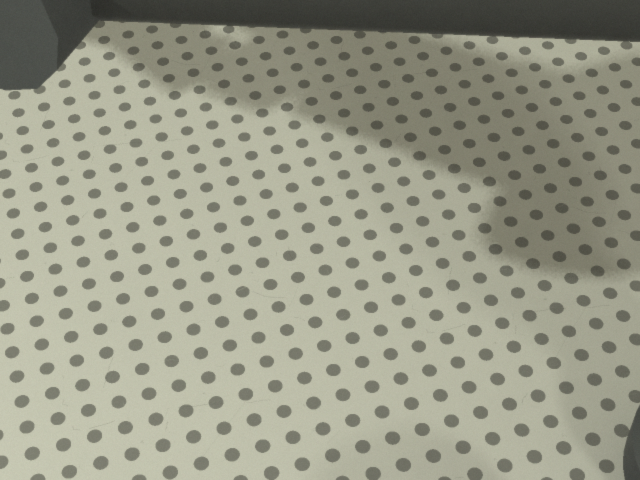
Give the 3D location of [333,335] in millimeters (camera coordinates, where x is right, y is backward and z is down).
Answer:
(8, -709, 53)

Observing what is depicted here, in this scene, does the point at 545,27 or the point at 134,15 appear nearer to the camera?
the point at 545,27

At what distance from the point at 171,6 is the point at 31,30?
0.05 m

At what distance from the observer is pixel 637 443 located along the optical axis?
2.057 ft

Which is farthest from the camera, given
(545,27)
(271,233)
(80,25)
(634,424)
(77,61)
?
(77,61)

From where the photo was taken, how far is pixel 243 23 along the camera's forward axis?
44.5 centimetres

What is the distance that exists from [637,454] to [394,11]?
30.5 centimetres

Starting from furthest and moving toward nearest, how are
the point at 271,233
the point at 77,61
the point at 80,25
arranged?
the point at 77,61, the point at 271,233, the point at 80,25

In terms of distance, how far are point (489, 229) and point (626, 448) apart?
165 millimetres

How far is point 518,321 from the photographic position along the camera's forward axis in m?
0.71

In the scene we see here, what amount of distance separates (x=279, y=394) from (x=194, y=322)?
68 millimetres

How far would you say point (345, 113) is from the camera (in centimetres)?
81.4

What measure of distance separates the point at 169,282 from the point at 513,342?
19.9 centimetres

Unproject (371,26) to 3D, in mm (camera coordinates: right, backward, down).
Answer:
(17, -428, -72)

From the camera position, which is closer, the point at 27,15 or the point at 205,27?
the point at 27,15

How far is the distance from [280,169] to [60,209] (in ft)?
0.45

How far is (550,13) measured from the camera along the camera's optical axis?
1.317 feet

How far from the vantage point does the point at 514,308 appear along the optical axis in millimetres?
718

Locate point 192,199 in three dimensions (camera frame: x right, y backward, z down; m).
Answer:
(-0.077, -0.771, -0.025)

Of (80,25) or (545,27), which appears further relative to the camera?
(80,25)

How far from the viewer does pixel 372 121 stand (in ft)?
2.66

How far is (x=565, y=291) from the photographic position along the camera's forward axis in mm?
725

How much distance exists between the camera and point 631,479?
63.5cm
